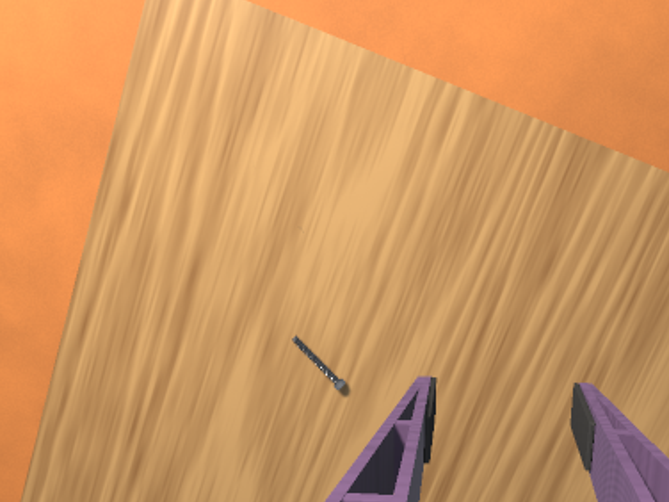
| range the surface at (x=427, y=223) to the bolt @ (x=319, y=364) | 6.9 cm |
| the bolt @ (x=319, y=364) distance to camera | 26.3 cm |
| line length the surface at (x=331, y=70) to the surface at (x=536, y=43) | 7.3 cm |
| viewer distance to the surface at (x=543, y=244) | 24.5 cm |
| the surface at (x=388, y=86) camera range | 24.4 cm |
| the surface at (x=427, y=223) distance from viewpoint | 25.0 cm |
